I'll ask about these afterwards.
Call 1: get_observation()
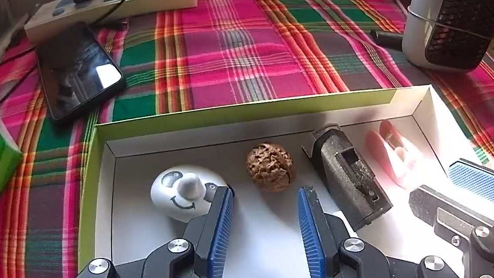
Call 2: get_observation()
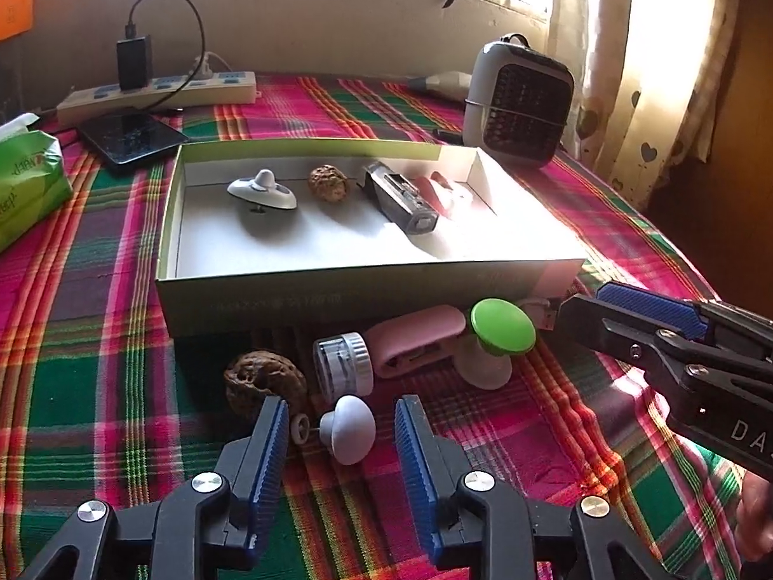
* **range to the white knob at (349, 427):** 133mm
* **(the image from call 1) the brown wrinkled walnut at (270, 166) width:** 26mm
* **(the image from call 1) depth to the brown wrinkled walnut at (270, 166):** 145mm
